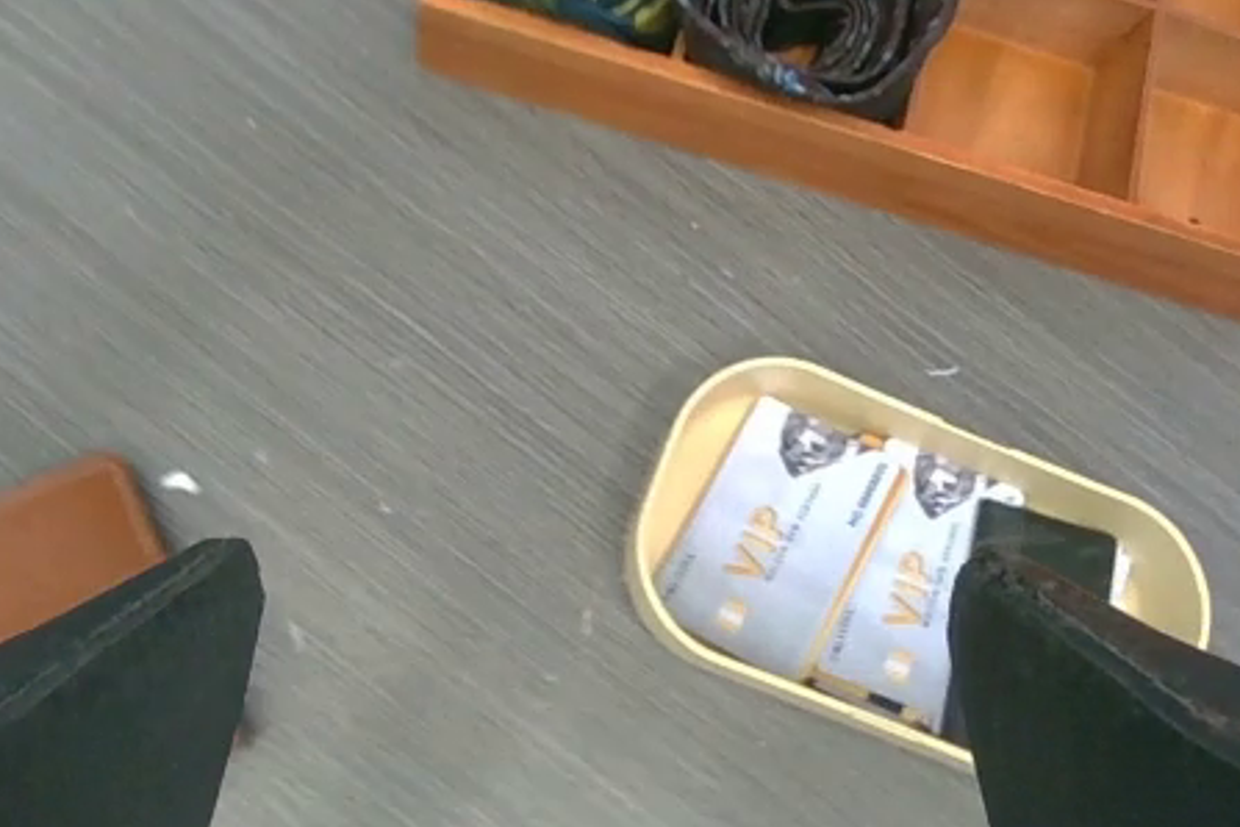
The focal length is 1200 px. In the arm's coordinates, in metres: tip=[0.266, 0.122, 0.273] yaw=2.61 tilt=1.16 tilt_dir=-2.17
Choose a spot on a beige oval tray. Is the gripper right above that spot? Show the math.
Beige oval tray: at (1166, 595)
Going straight down, the gripper lands at: (485, 693)
Offset right in the picture ≈ 0.230 m
Offset up in the picture ≈ 0.032 m
Picture right, in the arm's axes = (cos(yaw), sin(yaw)) = (cos(2.61), sin(2.61)) = (-0.862, 0.507)
Picture up, in the arm's axes = (-sin(yaw), cos(yaw)) = (-0.507, -0.862)
Move = offset right * picture right + offset up * picture up = 0.230 * (-0.862, 0.507) + 0.032 * (-0.507, -0.862) = (-0.214, 0.089) m
Target = tip + move = (0.266, 0.122) + (-0.214, 0.089) = (0.052, 0.211) m
Length of the move = sqrt((-0.214)^2 + 0.089^2) = 0.232 m
Lined up (within 0.02 m)? 0.232 >= 0.02, so no
